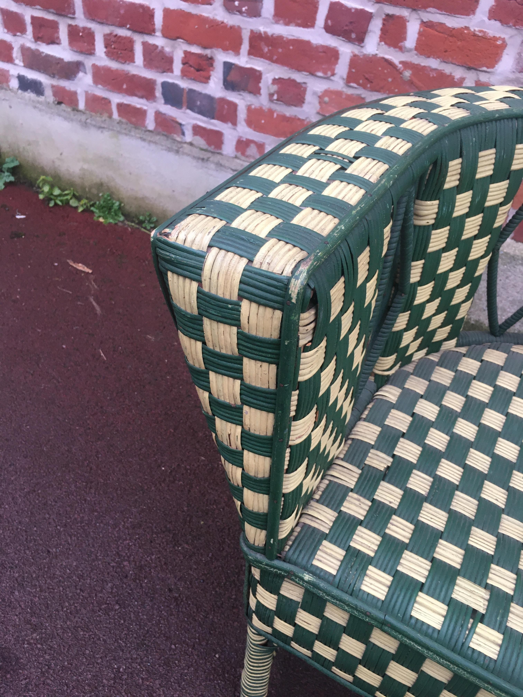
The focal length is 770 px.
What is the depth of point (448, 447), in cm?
105.0
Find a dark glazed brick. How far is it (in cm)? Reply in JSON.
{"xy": [51, 64], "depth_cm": 179.1}
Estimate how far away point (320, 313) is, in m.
0.794
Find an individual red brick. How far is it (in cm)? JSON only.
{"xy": [397, 76], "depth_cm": 140.4}
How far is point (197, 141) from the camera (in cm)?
172.5
